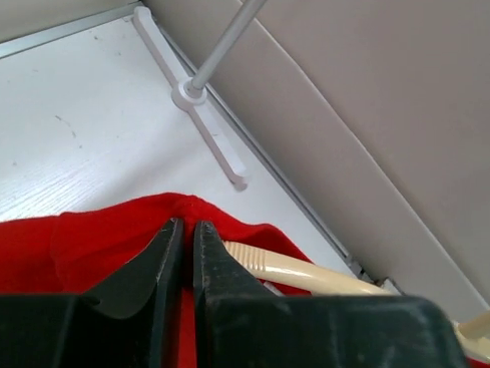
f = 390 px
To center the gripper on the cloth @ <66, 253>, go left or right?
Left.
